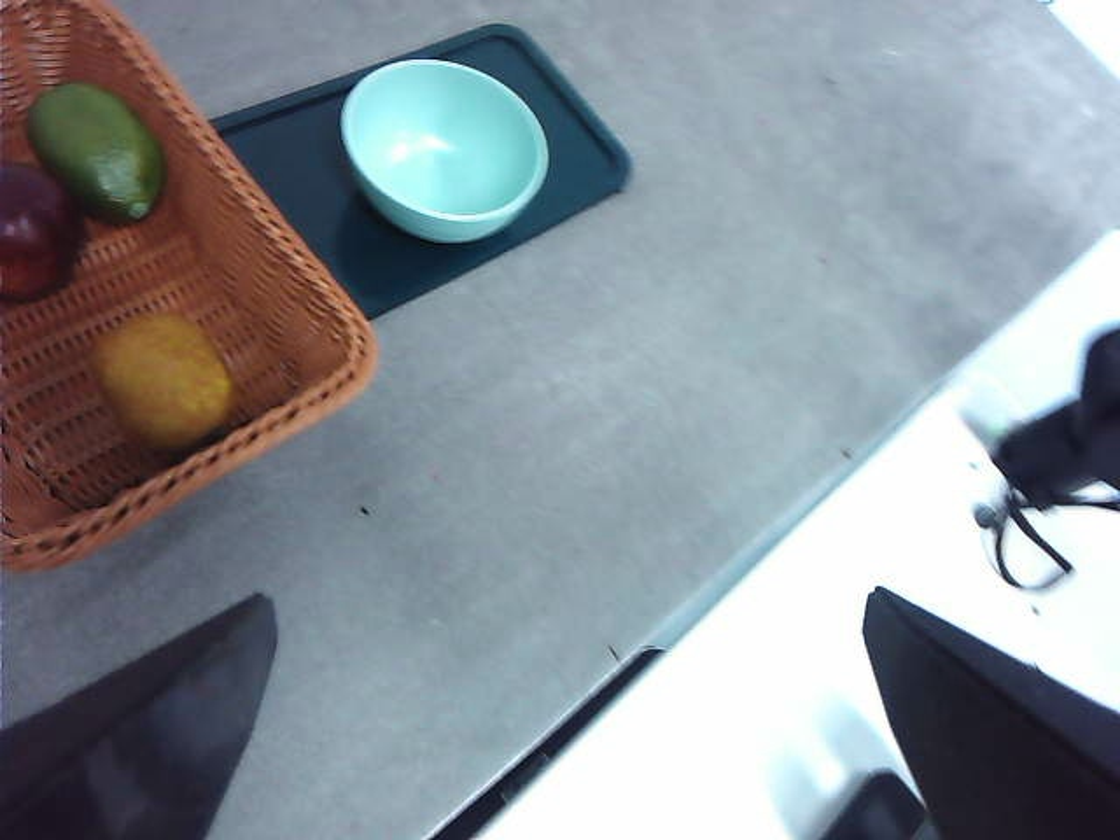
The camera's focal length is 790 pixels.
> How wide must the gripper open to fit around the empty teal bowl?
Approximately 0.122 m.
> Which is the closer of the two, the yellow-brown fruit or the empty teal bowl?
The yellow-brown fruit.
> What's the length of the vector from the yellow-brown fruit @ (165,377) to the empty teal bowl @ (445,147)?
Approximately 0.252 m.
